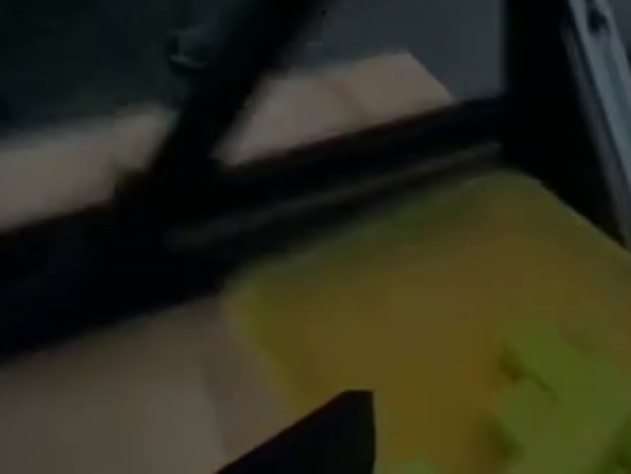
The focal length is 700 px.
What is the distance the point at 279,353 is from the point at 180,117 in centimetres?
11.6

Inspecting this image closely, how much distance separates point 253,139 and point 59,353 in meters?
0.144

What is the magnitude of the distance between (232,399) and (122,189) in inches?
4.17

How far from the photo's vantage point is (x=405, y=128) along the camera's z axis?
356 mm

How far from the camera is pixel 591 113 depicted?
0.947ft

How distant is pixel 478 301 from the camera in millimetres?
264

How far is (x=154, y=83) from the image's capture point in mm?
2133

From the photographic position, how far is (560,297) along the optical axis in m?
0.251

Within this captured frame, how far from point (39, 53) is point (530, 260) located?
7.670ft

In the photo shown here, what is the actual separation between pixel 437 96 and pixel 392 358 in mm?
218

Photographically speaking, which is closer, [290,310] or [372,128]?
[290,310]

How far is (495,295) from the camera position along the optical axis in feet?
0.867

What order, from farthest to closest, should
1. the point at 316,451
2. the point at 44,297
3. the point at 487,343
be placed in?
the point at 44,297 → the point at 487,343 → the point at 316,451

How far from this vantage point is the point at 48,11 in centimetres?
244.5

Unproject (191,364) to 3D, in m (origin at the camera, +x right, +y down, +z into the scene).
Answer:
(-0.050, 0.054, 0.306)

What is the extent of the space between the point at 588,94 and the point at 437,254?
0.324 ft

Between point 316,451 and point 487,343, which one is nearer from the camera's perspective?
point 316,451

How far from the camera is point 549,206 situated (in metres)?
0.252

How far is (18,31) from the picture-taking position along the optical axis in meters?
2.428

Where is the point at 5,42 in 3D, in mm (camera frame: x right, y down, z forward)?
(-903, -574, 2393)

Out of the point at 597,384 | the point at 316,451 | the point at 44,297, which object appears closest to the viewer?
the point at 316,451

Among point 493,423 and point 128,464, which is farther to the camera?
point 128,464

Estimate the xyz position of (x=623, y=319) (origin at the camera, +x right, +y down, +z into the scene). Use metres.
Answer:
(0.106, 0.028, 0.225)
